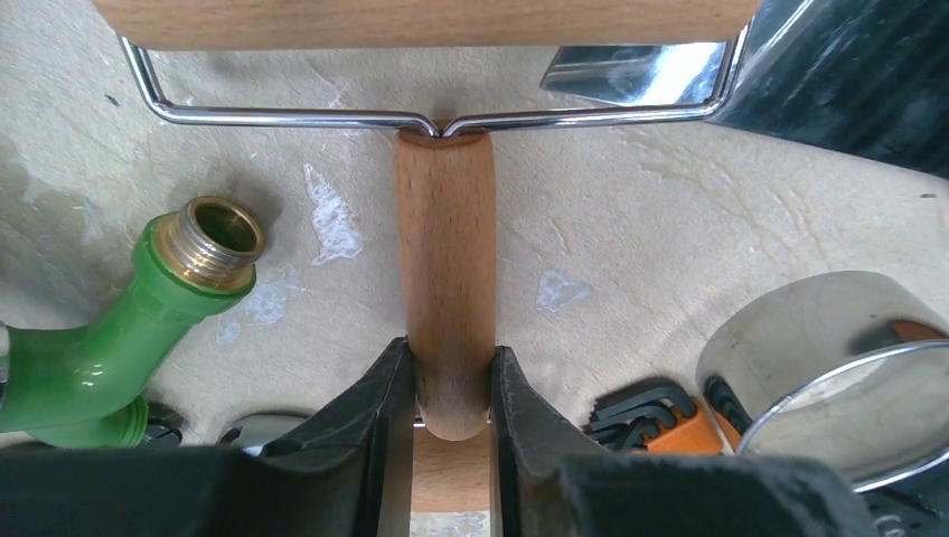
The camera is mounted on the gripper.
Query: Suppose the robot spins its wrist half a turn around the camera's viewing axis. Would the green nozzle at (81, 368) then appear right or left of the roller handle at (445, 209)?
A: left B: right
Result: B: right
Query: To slide the roller handle at (445, 209) away from the green nozzle at (81, 368), which way should I push it, left or right, from the camera's view?
A: left B: right
Result: B: right
